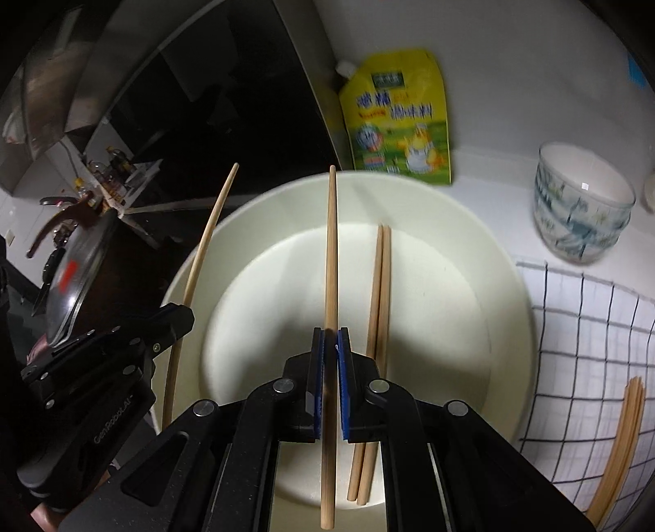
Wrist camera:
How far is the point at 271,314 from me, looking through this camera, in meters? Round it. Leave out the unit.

0.23

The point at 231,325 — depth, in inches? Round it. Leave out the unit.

9

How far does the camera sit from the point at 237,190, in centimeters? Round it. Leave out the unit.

37

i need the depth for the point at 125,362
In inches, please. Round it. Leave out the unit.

3

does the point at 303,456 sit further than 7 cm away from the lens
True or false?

True

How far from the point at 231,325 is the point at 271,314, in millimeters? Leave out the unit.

46

